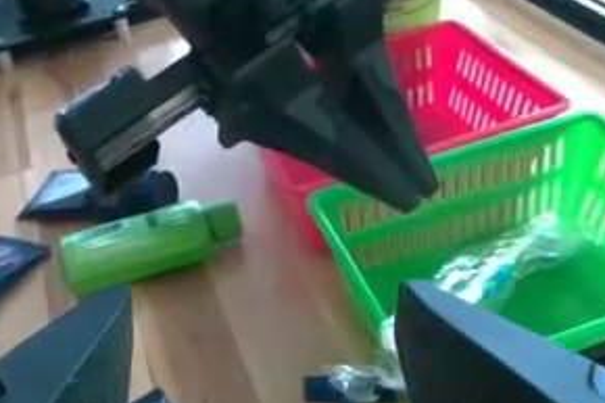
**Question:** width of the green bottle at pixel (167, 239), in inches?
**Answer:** Something like 1.2 in.

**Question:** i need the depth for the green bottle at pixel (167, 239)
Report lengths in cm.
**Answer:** The green bottle at pixel (167, 239) sits about 35.5 cm away.

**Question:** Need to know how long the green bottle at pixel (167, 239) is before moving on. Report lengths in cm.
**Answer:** I'd say 9.6 cm.

